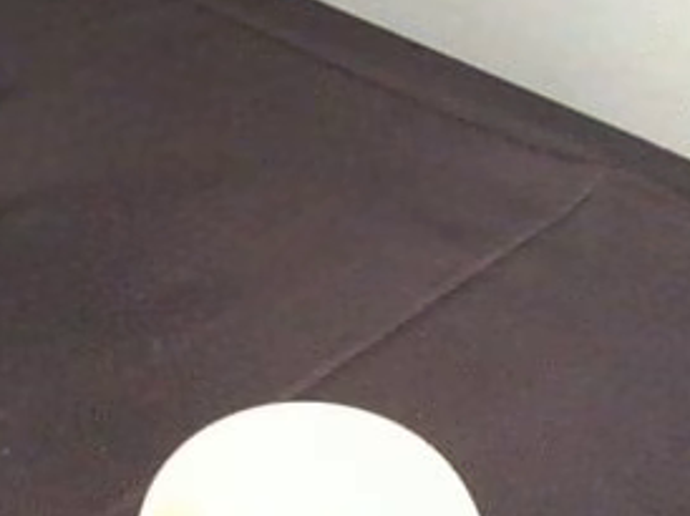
Question: Which one is more in the foreground, point column 303, row 378 or point column 31, row 86?
Answer: Point column 303, row 378

Question: From where the camera is, is point column 567, row 509 the more distant one compared to point column 336, row 436?
Answer: Yep

Question: Okay, point column 71, row 23 versus point column 21, row 371: which one's closer to the camera?
Answer: Point column 21, row 371

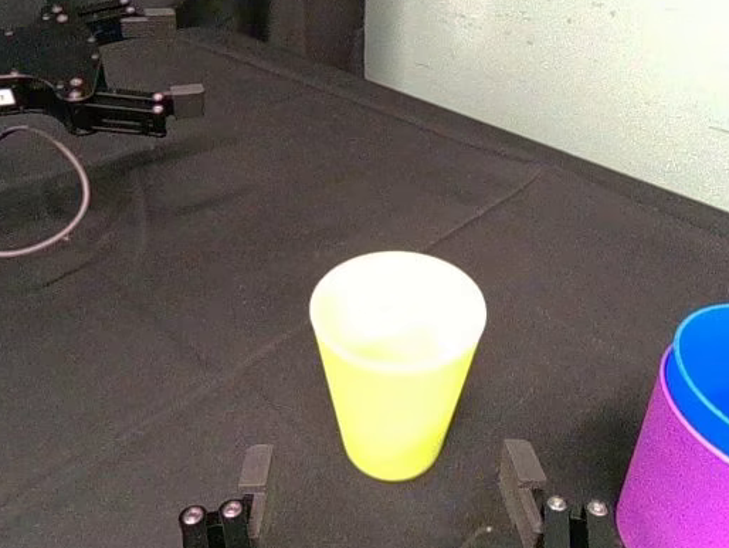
Question: Which one is more in the foreground, point column 308, row 22 or point column 142, row 148?
Answer: Point column 142, row 148

Question: From where the camera is, is point column 633, row 124 the more distant one compared to point column 151, row 368?
Answer: Yep

Question: Okay, point column 556, row 283 versus point column 57, row 375: which one's closer to the camera?
Answer: Point column 57, row 375

